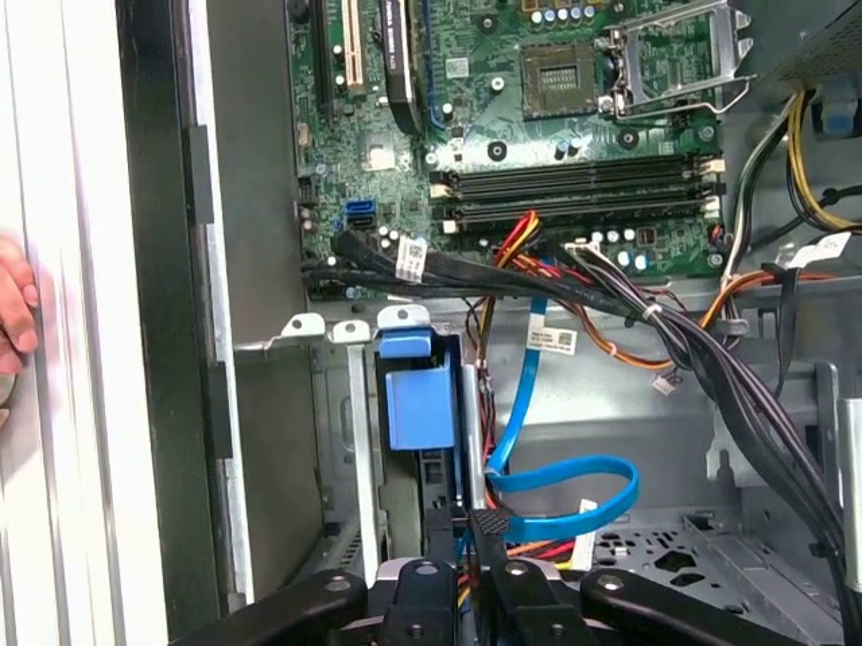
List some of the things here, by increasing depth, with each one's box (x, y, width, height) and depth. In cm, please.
- blue plastic latch: [378, 330, 79, 121]; 17.6 cm
- black cable bundle: [337, 233, 525, 412]; 20.3 cm
- black RAM slot: [451, 192, 255, 44]; 28.9 cm
- metal CPU socket bracket: [597, 0, 159, 121]; 30.0 cm
- blue plastic latch: [824, 114, 31, 25]; 30.2 cm
- black RAM slot: [444, 156, 258, 46]; 30.2 cm
- black RAM slot: [310, 0, 24, 125]; 31.2 cm
- green motherboard: [288, 0, 435, 279]; 31.3 cm

